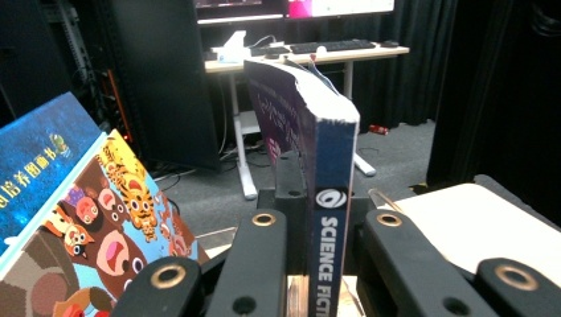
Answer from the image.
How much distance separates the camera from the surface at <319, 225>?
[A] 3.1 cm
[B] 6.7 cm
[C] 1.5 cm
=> [B]
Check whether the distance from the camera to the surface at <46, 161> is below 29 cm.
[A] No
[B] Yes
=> [B]
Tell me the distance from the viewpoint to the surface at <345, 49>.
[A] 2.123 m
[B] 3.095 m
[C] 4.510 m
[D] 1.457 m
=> [D]
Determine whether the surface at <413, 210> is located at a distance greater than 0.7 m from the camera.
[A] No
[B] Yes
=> [A]
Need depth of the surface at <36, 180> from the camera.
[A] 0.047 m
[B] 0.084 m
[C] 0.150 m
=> [C]
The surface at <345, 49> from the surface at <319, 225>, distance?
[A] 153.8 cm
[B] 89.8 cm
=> [A]
